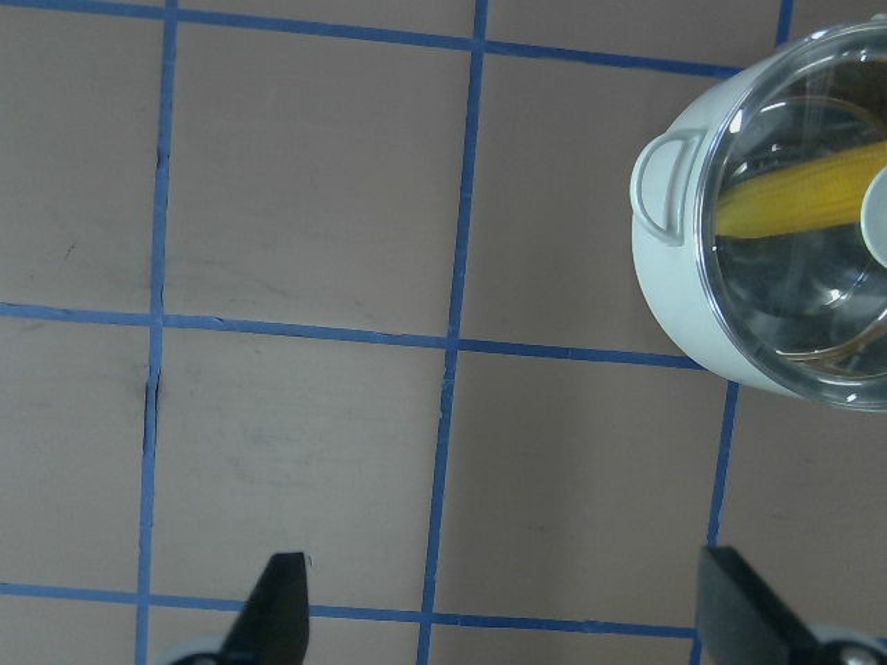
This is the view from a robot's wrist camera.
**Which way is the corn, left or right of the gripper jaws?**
Right

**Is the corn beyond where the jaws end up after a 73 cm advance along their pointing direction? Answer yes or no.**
No

